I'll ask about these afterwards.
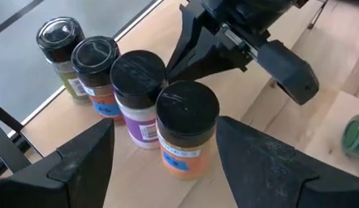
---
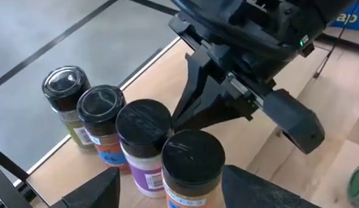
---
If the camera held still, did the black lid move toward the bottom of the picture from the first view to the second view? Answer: Yes.
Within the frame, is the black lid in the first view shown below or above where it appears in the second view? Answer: Above.
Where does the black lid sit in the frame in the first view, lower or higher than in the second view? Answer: Higher.
